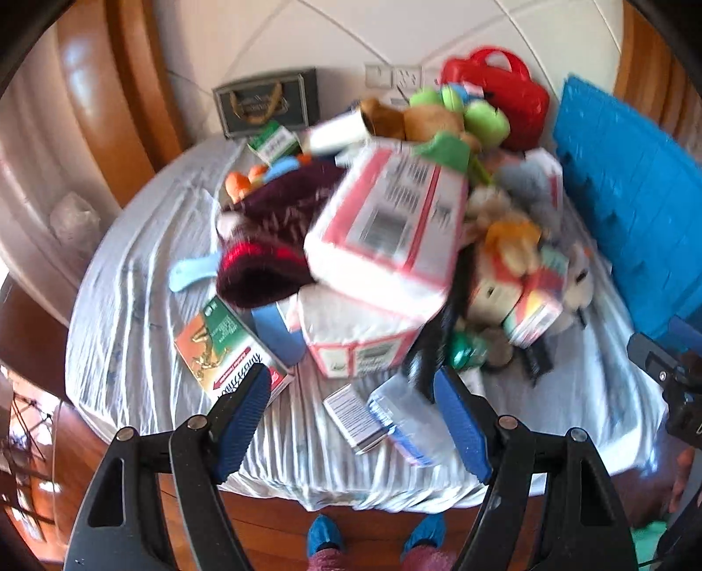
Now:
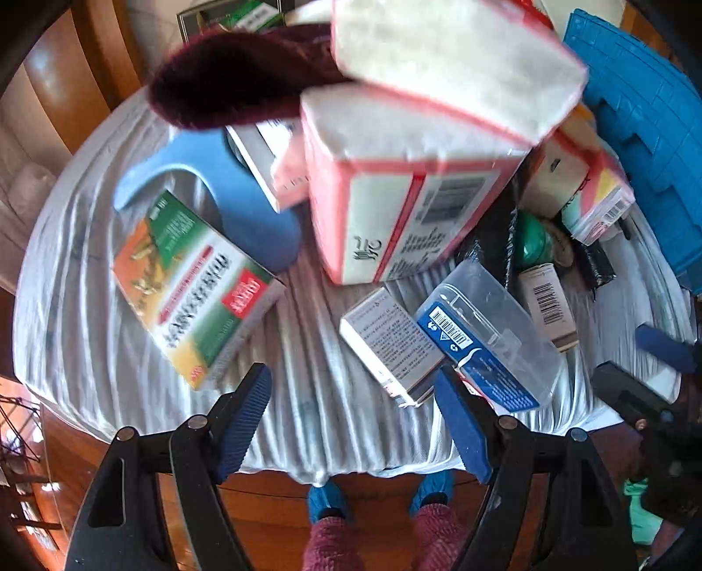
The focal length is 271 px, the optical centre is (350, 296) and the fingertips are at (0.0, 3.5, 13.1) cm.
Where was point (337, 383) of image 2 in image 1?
[320, 436]
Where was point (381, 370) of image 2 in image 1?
[344, 431]
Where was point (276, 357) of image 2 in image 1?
[286, 417]
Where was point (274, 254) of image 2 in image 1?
[289, 354]
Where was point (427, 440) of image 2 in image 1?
[372, 476]
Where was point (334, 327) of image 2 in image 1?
[322, 402]
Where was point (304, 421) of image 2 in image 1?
[299, 455]
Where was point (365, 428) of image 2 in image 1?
[334, 463]
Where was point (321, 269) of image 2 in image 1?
[317, 367]
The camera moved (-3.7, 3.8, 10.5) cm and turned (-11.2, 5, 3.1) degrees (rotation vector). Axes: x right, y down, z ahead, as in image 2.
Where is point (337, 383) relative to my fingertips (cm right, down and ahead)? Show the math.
Match in image 1: (320, 436)
Lens distortion: too large to triangulate
Estimated depth ≈ 14.9 cm
Right of the camera = (x − centre x) × depth / focal length = (337 − 350) × 14.9 / 271 = -0.7 cm
Down from the camera = (y − centre y) × depth / focal length = (383 − 296) × 14.9 / 271 = 4.8 cm
Offset = (right, down, depth) − fingertips = (-0.7, 4.8, 14.9) − (0.0, 3.5, 13.1) = (-0.7, 1.3, 1.8) cm
Between the fingers? no
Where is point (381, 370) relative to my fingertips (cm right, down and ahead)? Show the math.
Match in image 1: (344, 431)
Lens distortion: small
With the camera's turn undone = (344, 431) rotated by (11.2, -5, -3.1) degrees = (327, 371)
Disparity in x = 327 − 381 = -54 px
Pixels from centre = 327 − 350 = -23 px
Depth = (focal length × move right − pixels from centre × move ahead) / disparity = (271 × (-3.7) − (-23) × 10.5) / (-54) = (-1002.7 − (-241.5)) / (-54) = -761.2 / (-54) = 14.1 cm
Right of the camera = (x − centre x) × depth / focal length = (381 − 350) × 14.1 / 271 = 1.6 cm
Down from the camera = (y − centre y) × depth / focal length = (370 − 296) × 14.1 / 271 = 3.9 cm
Offset = (right, down, depth) − fingertips = (1.6, 3.9, 14.1) − (0.0, 3.5, 13.1) = (1.6, 0.4, 1.0) cm
Between the fingers? maybe
